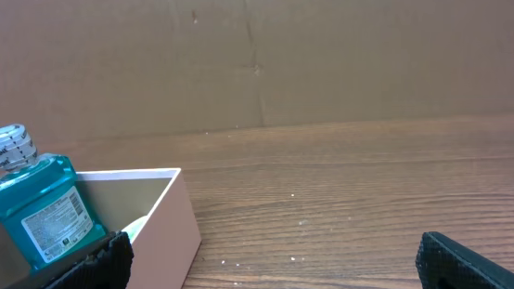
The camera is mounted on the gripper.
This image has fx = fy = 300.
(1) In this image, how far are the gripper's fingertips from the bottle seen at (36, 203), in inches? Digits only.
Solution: 11.5
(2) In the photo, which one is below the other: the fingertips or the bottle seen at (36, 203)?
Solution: the fingertips
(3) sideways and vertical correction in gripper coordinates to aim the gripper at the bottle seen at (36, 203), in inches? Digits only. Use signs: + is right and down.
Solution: -8.8, 4.1
